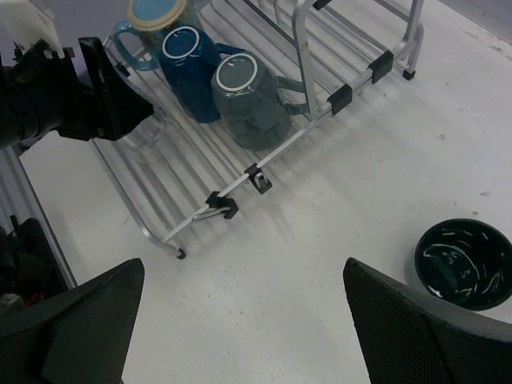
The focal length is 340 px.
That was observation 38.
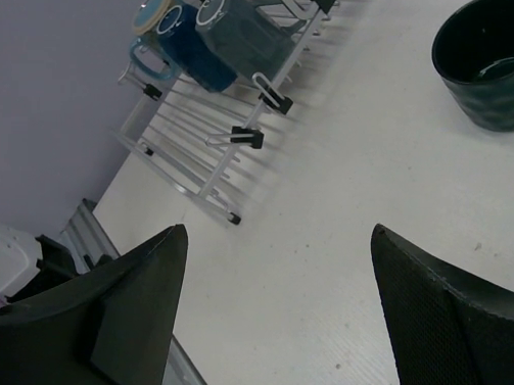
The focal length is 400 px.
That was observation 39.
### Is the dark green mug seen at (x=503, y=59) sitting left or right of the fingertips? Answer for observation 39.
The answer is right.

